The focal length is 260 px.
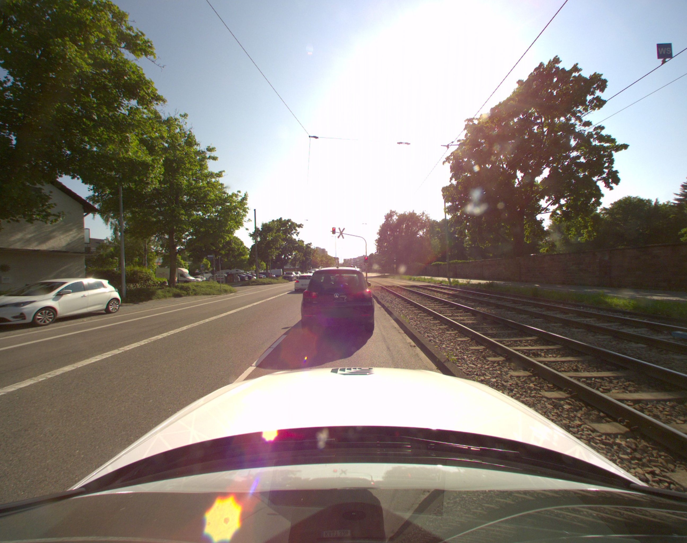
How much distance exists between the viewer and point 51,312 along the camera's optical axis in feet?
29.2

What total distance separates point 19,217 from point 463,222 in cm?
2905

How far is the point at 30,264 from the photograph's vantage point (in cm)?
1609

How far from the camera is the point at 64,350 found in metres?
5.32

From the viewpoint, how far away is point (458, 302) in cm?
1179

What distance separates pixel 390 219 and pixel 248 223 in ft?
172

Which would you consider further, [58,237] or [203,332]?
[58,237]

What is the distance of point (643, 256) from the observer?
1232cm

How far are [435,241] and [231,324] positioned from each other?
2928 inches

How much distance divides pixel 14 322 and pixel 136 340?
6.15 m

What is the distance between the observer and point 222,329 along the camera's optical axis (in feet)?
22.6

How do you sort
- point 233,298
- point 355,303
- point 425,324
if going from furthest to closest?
point 233,298, point 425,324, point 355,303

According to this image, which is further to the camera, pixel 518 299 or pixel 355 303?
pixel 518 299

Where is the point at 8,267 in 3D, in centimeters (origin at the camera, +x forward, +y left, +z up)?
(1516, 2005, 13)

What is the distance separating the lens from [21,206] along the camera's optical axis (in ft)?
34.1

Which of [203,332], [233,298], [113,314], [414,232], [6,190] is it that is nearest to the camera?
[203,332]

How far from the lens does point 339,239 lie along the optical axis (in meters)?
29.0

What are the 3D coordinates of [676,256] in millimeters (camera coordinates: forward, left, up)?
(11068, -14115, 583)

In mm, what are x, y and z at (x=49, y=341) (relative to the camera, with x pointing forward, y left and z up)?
(6238, 7257, -1714)

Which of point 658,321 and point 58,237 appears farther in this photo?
point 58,237

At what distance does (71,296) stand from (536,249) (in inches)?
3706

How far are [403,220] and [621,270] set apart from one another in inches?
2230

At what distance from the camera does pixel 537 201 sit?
21401 millimetres
